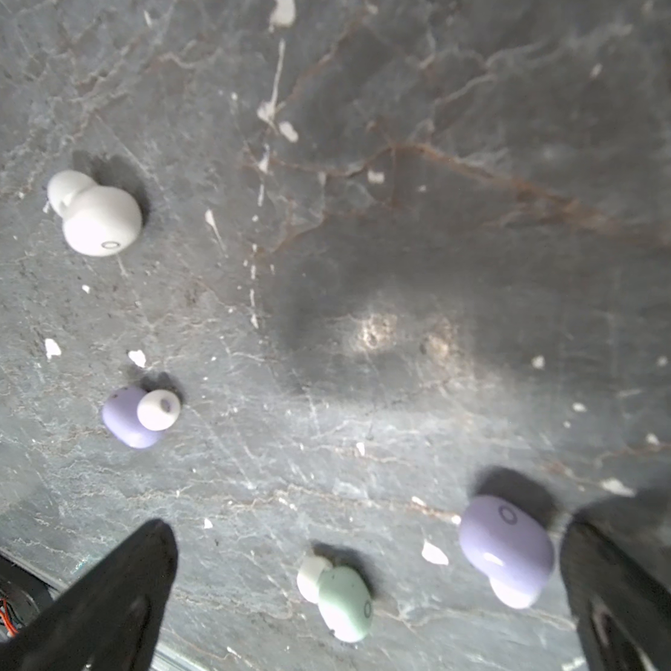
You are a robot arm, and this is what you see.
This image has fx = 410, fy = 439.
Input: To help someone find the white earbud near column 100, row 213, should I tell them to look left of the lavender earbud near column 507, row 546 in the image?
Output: Yes
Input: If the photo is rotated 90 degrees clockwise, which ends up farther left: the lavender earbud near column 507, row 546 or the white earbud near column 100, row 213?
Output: The lavender earbud
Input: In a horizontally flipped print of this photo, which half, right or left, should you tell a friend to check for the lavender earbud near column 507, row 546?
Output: Left
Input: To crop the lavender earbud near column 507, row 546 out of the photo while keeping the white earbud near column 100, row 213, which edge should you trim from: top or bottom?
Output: Bottom
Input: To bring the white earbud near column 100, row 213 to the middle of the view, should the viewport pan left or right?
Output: Left
